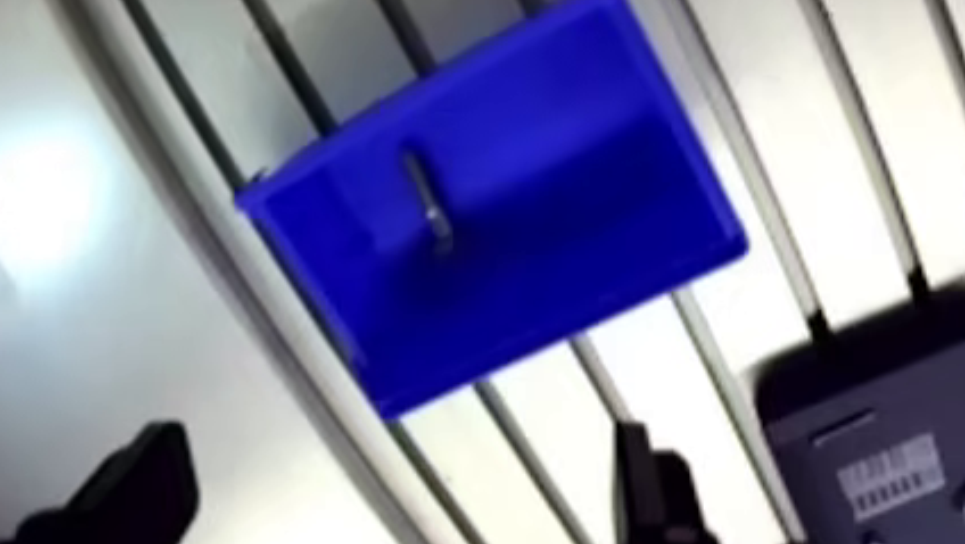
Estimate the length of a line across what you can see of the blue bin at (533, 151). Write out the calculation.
True size ≈ 10.1 cm
Edge pixels: (421, 81), (555, 340)
Size in pixels = sqrt((555 - 421)^2 + (340 - 81)^2) = 292 px
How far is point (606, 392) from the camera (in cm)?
40.4
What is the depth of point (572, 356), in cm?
39.3
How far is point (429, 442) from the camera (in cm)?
41.6
